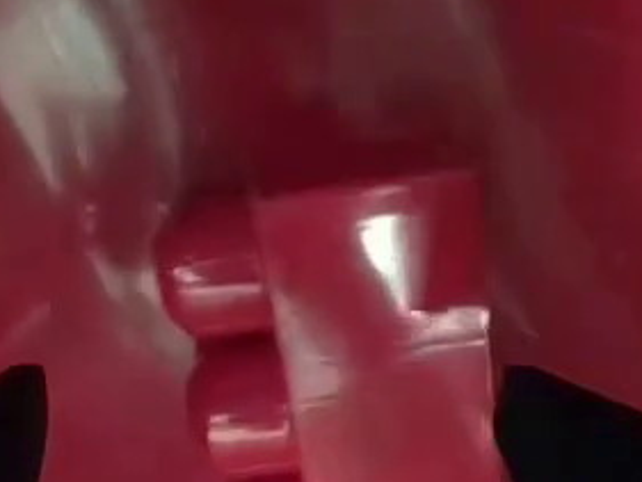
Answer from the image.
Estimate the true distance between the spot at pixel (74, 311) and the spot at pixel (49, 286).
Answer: Looks like 0.8cm.
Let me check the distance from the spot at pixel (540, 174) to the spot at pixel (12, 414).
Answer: Just about 11.8cm.
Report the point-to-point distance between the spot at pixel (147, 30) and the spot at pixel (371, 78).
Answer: 4.5cm
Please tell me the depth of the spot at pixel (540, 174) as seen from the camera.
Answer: 16.2cm.
